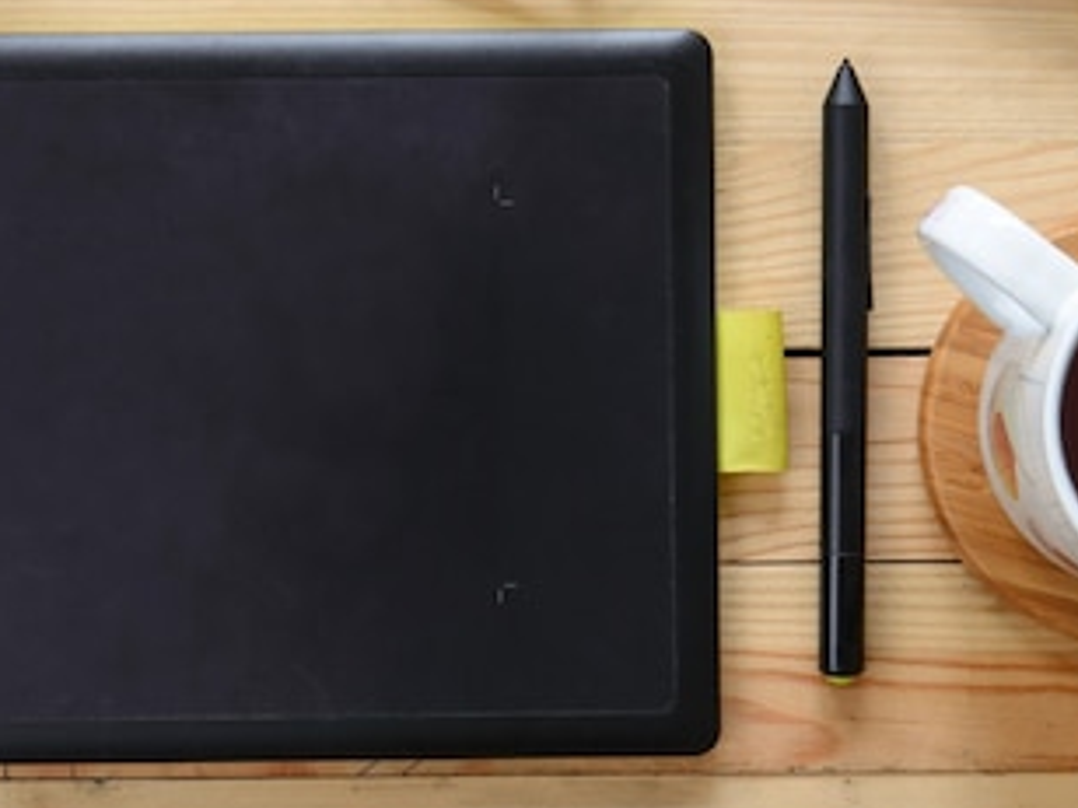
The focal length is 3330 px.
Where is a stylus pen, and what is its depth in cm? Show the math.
Position in the image: (848, 376)
Edge pixels: (841, 676), (848, 61)
Span in the image = sqrt((848 - 841)^2 + (676 - 61)^2) = 615 px
Physical span ≈ 14.7 cm
Distance = focal length * physical span / span in the image = 3330 * 14.7 / 615 = 79.6 cm
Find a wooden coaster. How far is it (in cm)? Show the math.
Position in the image: (974, 487)
Edge pixels: (1051, 236), (1055, 627)
Span in the image = sqrt((1055 - 1051)^2 + (627 - 236)^2) = 391 px
Physical span ≈ 9.3 cm
Distance = focal length * physical span / span in the image = 3330 * 9.3 / 391 = 79.2 cm
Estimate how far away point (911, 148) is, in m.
0.805
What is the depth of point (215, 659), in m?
0.778
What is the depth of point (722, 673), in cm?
80.0
